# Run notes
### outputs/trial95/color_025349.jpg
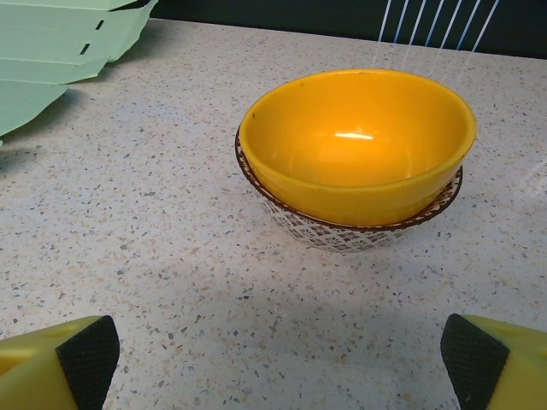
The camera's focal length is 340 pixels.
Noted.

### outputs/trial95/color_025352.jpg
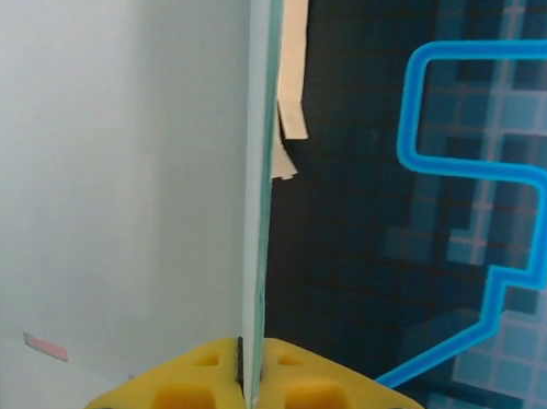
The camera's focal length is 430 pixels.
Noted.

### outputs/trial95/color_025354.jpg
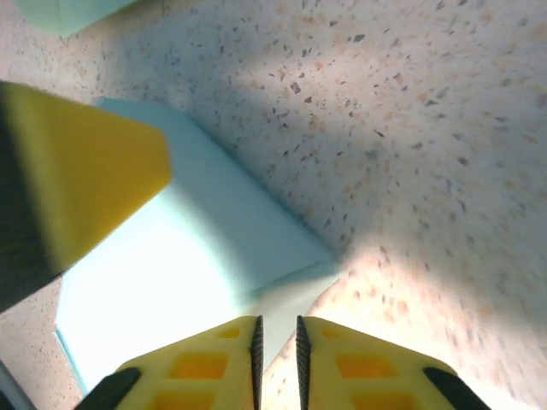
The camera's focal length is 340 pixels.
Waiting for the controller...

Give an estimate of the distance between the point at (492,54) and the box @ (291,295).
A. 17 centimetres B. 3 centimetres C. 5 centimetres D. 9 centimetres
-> D. 9 centimetres
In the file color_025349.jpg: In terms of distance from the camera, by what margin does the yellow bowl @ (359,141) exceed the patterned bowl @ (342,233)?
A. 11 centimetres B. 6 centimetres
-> B. 6 centimetres
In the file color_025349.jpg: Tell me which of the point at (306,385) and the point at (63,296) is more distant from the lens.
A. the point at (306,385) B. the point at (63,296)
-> B. the point at (63,296)
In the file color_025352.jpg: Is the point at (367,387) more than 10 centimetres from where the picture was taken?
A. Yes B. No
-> B. No
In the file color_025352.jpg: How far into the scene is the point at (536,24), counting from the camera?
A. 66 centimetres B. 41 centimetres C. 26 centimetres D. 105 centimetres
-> B. 41 centimetres
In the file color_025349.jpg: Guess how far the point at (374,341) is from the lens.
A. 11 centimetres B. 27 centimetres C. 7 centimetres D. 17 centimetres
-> D. 17 centimetres
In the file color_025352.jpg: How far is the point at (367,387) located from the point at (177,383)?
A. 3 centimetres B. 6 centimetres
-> A. 3 centimetres
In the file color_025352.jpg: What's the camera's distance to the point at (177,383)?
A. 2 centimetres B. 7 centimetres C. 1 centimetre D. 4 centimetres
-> B. 7 centimetres
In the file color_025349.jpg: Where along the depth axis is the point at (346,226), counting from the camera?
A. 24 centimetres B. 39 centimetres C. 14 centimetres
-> C. 14 centimetres
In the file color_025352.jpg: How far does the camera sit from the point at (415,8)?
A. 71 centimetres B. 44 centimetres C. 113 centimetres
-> B. 44 centimetres
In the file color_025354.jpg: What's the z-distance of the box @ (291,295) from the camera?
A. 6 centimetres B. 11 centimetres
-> B. 11 centimetres
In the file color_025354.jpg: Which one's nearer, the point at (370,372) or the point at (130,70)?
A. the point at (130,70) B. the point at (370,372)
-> B. the point at (370,372)
